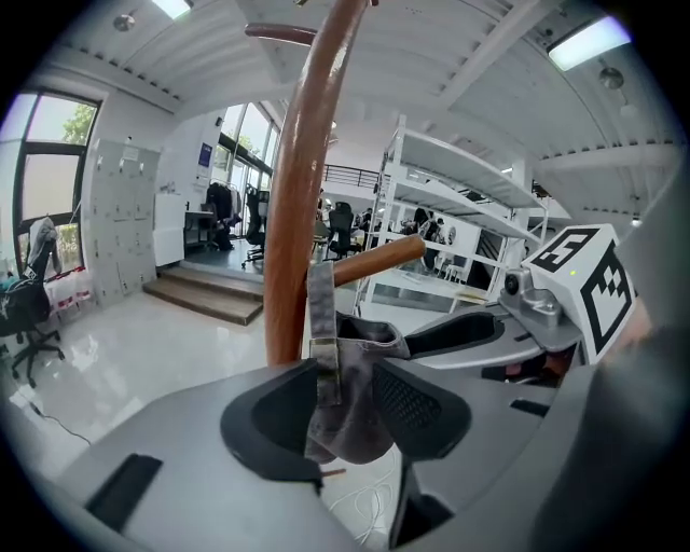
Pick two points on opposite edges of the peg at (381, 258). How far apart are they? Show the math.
Real size ~ 7.0 cm
Edge pixels: (334, 275), (425, 243)
Apparent size = sqrt((425 - 334)**2 + (275 - 243)**2) = 96 px
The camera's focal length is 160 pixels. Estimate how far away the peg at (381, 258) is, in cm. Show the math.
Distance = focal length * real size / apparent size = 160 * 7.0 / 96 = 11.7 cm
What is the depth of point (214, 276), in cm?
178.1
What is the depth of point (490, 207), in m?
3.397
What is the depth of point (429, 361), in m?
0.116
